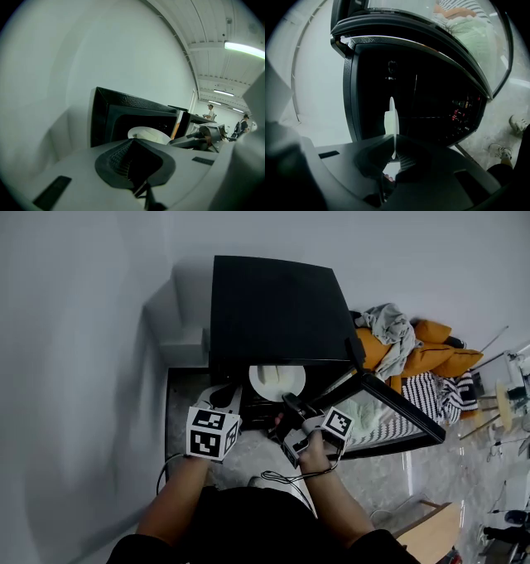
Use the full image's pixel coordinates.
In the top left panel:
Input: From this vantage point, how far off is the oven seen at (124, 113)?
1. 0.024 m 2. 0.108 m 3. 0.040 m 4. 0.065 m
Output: 2
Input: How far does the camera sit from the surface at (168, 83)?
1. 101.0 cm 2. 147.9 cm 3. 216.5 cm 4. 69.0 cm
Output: 1
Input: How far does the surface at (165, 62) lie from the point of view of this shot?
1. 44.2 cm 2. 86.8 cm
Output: 2
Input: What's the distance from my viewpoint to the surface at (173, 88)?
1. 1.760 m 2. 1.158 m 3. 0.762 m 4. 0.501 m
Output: 2
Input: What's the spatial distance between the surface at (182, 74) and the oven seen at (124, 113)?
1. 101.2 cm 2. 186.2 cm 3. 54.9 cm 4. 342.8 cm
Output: 2
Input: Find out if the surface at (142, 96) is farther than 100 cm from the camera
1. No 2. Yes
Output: 1
